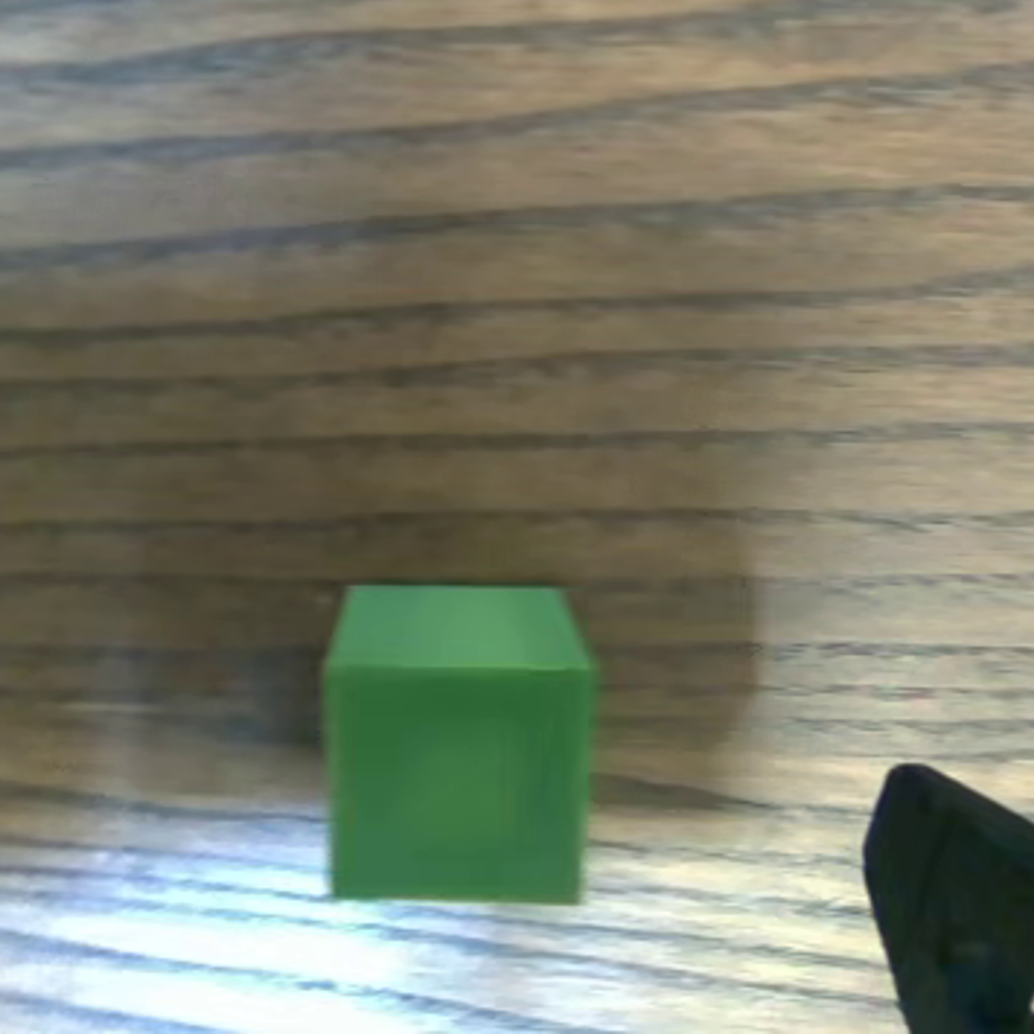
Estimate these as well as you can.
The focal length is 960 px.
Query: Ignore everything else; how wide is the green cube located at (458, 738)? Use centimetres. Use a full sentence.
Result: To fit around the green cube located at (458, 738), the fingers should spread 2.7 cm.
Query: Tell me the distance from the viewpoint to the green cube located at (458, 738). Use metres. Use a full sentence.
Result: The green cube located at (458, 738) has a depth from the camera of 0.097 m.
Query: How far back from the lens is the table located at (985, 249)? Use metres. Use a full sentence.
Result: The range from the camera to the table located at (985, 249) is 0.113 m.
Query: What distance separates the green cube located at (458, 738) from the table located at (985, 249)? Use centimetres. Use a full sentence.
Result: The real-world distance between the green cube located at (458, 738) and the table located at (985, 249) is approximately 8.6 cm.
